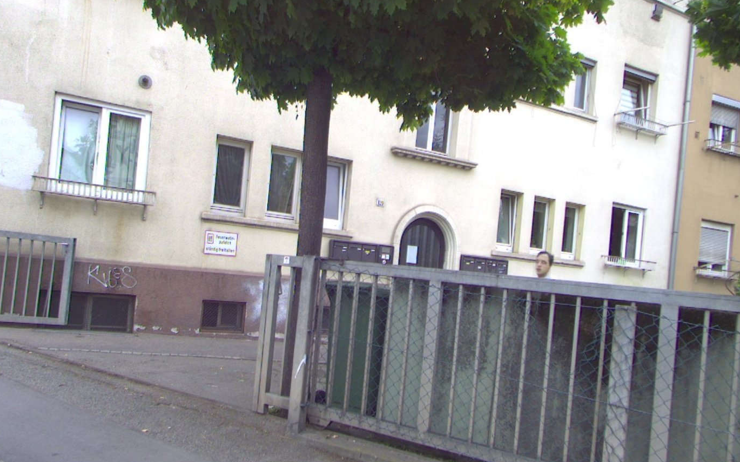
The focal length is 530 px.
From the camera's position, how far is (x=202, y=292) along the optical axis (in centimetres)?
767

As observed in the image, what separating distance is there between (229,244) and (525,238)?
19.2ft

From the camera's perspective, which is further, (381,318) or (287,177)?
(287,177)

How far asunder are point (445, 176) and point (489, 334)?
260 inches

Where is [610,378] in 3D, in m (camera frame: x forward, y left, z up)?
(3.11, -1.39, -0.82)

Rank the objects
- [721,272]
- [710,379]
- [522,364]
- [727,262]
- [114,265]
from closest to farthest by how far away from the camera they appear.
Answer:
[710,379]
[522,364]
[114,265]
[727,262]
[721,272]

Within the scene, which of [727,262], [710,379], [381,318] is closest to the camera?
[710,379]

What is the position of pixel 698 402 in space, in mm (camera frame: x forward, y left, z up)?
(2874, -1740, -877)

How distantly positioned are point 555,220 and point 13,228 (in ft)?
31.0

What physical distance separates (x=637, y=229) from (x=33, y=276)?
39.4 ft

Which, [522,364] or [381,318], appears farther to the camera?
[381,318]

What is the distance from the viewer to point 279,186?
8.91m

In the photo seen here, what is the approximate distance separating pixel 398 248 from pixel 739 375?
6.60 meters

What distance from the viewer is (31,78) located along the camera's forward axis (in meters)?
6.82

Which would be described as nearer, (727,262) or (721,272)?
(727,262)

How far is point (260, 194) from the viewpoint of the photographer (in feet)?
26.9

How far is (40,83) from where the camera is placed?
6.85 m

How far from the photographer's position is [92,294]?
23.4 feet

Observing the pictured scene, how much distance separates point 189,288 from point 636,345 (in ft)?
20.5

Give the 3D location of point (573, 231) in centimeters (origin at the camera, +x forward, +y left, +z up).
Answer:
(1175, -437, -4)

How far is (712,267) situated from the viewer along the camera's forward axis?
1351cm

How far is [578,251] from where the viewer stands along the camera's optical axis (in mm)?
11527

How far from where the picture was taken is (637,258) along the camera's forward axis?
40.6ft
